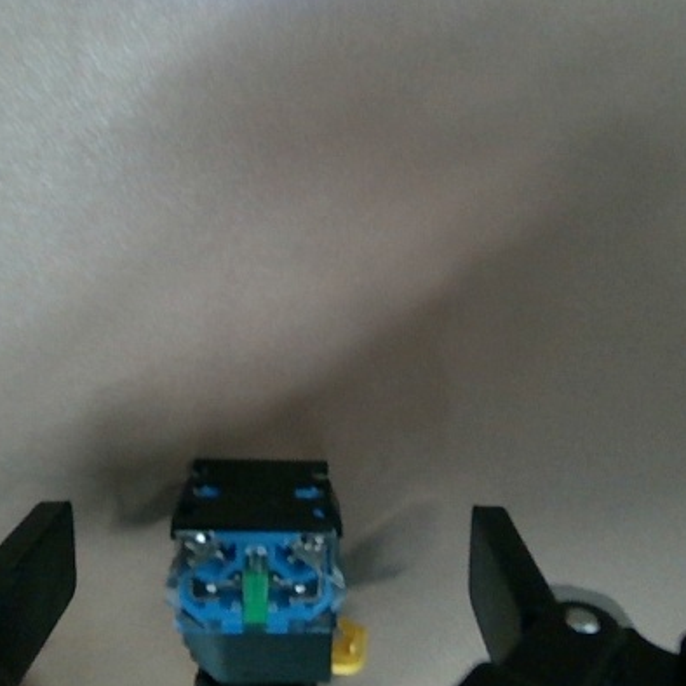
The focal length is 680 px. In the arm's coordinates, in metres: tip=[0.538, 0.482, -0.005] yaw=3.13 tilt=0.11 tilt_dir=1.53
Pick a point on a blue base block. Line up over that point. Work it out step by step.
Blue base block: pixel (258, 575)
Where the gripper would land: (278, 519)
Gap right in the picture ≈ -0.002 m
Gap up in the picture ≈ 0.004 m
Picture right, in the arm's axes = (cos(yaw), sin(yaw)) = (cos(3.13), sin(3.13)) = (-1.000, 0.012)
Picture up, in the arm's axes = (-sin(yaw), cos(yaw)) = (-0.012, -1.000)
Move = gap right · picture right + gap up · picture up = -0.002 · (-1.000, 0.012) + 0.004 · (-0.012, -1.000) = (0.002, -0.004) m
New position = tip + move = (0.538, 0.482) + (0.002, -0.004) = (0.540, 0.478) m
Distance to move = √(0.002² + (-0.004)²) = 0.004 m
Lined up to begin with (within 0.02 m)? 0.004 < 0.02, so yes
